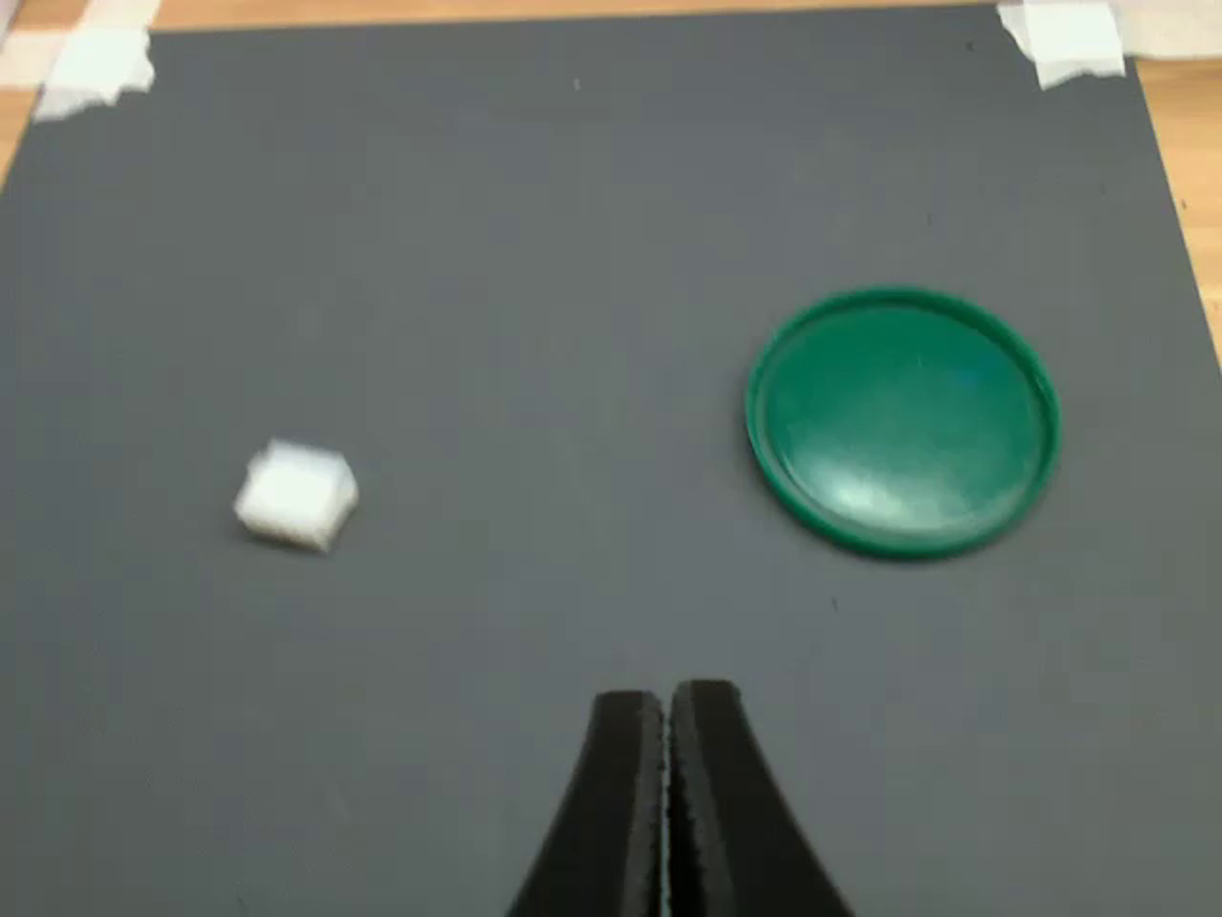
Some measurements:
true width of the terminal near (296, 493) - 3.1 cm
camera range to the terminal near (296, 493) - 31.8 cm
